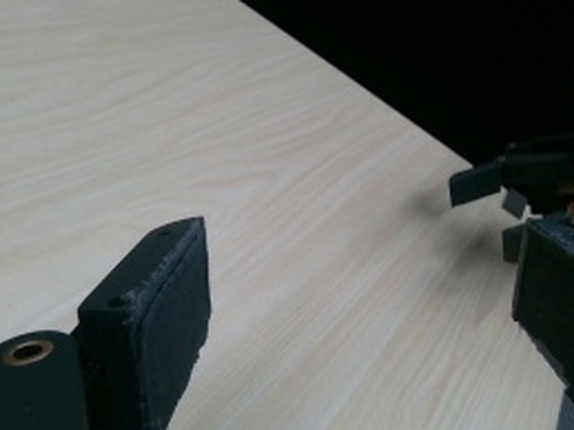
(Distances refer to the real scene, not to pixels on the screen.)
The segment joining the spot at (198, 87) and the spot at (395, 189) has a length of 0.178 metres.
The spot at (433, 289) lies at a distance from the spot at (380, 415) of about 0.109 metres.
The real-world distance between the spot at (362, 149) and the spot at (158, 76) is approximately 0.176 metres.
The spot at (158, 76) appears at a camera distance of 0.382 metres.
The picture puts the spot at (380, 415) at a depth of 0.233 metres.
The spot at (198, 87) is at a depth of 0.391 metres.
